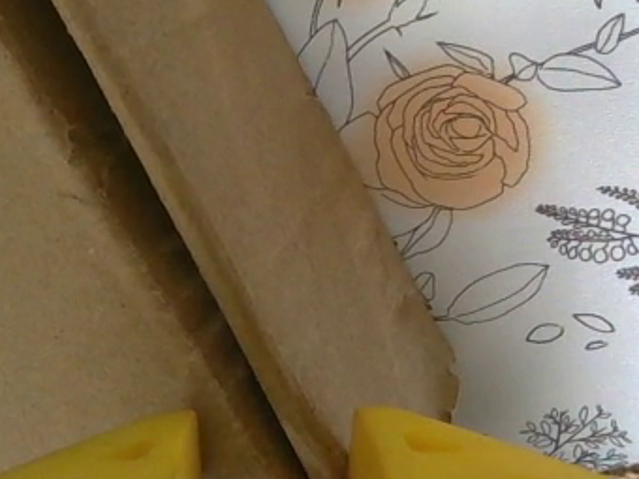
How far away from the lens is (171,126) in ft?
0.272

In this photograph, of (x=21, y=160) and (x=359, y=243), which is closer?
(x=21, y=160)

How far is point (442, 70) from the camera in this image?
0.121 metres

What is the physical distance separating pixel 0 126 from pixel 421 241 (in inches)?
3.16

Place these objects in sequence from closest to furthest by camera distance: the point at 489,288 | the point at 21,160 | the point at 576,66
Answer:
the point at 21,160 → the point at 576,66 → the point at 489,288

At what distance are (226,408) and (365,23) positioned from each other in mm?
68

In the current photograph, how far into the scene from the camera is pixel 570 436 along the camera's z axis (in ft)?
0.477

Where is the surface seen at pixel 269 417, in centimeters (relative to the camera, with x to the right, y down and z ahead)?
(-0.6, 2.2, 9.2)

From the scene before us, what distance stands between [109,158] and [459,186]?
0.223ft

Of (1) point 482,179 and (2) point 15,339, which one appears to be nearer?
(2) point 15,339

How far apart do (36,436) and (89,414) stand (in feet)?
0.041

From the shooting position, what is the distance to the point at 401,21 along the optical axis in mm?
119

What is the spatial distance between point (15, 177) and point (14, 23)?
18 millimetres

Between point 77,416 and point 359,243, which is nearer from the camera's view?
point 77,416

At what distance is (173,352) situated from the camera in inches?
3.41

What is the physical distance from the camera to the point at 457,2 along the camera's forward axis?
4.54 inches

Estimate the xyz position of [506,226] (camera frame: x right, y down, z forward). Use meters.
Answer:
(0.032, -0.003, 0.130)

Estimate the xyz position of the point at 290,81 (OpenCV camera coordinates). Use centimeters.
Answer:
(-0.5, -2.6, 11.9)

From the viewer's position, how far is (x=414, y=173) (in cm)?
13.1

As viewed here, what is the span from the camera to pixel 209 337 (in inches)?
3.45

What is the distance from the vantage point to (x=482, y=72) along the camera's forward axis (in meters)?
0.119

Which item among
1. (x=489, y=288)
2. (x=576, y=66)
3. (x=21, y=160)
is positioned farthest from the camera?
(x=489, y=288)

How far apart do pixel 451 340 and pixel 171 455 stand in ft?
0.252
